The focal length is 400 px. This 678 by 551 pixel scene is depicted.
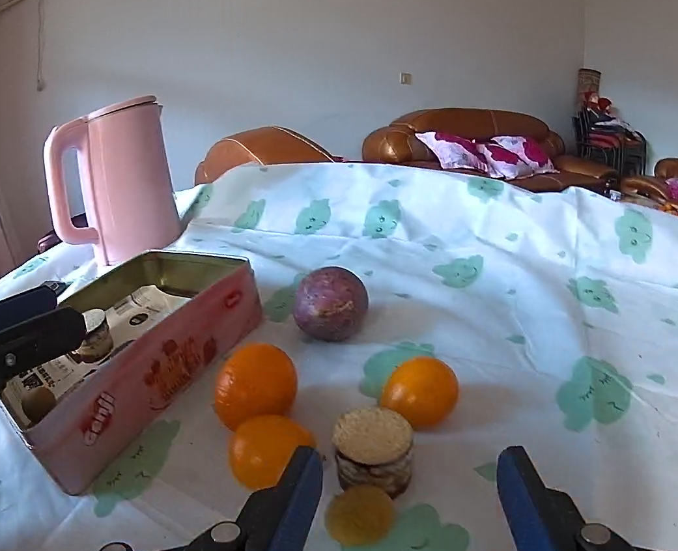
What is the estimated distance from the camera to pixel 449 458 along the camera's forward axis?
16.8 centimetres

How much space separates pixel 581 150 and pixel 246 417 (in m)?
4.397

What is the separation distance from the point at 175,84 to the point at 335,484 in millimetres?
2565

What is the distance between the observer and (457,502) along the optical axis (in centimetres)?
14.5

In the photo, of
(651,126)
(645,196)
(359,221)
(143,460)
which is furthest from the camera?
(651,126)

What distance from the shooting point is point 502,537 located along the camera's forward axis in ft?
0.408

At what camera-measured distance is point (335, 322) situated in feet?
0.819

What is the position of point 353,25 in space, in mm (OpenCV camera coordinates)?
(16, -1824, 2485)

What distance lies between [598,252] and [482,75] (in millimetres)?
3424

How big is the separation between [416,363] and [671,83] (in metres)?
4.627

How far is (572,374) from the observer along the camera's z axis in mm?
201

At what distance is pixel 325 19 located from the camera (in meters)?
2.386

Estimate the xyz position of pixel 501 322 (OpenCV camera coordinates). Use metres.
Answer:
(0.117, 0.032, 0.271)

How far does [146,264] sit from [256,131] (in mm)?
1356

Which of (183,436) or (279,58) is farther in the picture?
(279,58)

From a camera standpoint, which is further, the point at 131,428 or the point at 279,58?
the point at 279,58

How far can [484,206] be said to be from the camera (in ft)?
1.357

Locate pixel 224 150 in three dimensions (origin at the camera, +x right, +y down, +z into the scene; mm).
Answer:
(-492, -538, 1592)

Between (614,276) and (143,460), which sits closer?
(143,460)

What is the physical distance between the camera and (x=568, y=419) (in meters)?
0.173

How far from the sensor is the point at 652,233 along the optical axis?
0.326m

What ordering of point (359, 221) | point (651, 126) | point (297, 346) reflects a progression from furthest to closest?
1. point (651, 126)
2. point (359, 221)
3. point (297, 346)

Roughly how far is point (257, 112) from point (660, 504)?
2.698 m
